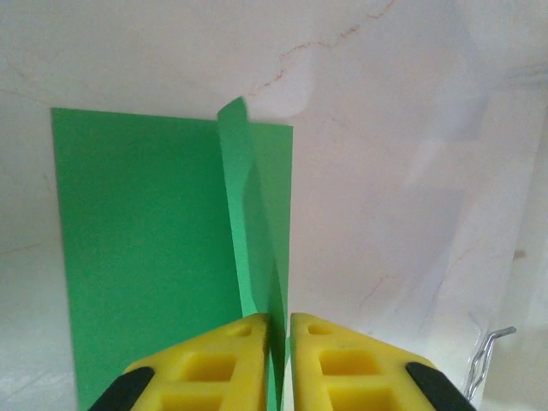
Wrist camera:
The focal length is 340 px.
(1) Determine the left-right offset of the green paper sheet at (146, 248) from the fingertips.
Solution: 48 millimeters left
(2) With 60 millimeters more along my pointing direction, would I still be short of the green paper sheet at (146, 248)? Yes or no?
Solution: no
